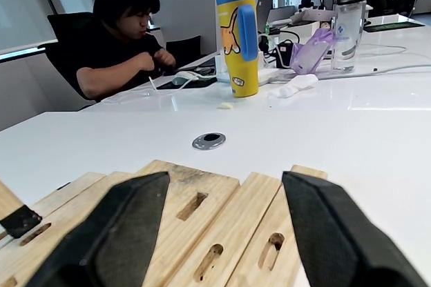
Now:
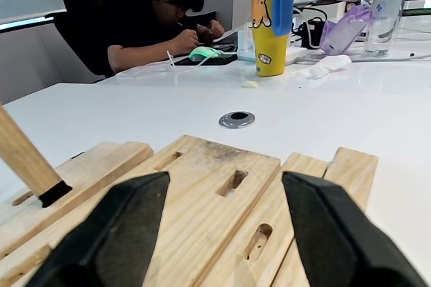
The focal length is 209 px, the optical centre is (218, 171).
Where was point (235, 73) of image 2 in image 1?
[215, 94]
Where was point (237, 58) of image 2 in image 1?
[217, 80]
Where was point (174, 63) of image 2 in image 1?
[156, 88]
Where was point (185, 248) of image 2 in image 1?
hidden
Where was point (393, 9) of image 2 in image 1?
[353, 29]
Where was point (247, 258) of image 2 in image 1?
[200, 279]
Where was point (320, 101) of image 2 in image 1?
[287, 119]
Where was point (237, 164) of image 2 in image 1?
[199, 186]
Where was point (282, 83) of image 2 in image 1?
[255, 103]
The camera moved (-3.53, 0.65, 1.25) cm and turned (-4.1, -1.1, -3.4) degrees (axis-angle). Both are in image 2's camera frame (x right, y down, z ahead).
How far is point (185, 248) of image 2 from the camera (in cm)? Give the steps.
In image 1: hidden, so can't triangulate
Estimated depth ≈ 14.4 cm
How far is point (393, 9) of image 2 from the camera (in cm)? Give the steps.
In image 1: (353, 29)
Lens distortion: too large to triangulate
Estimated depth ≈ 44.1 cm
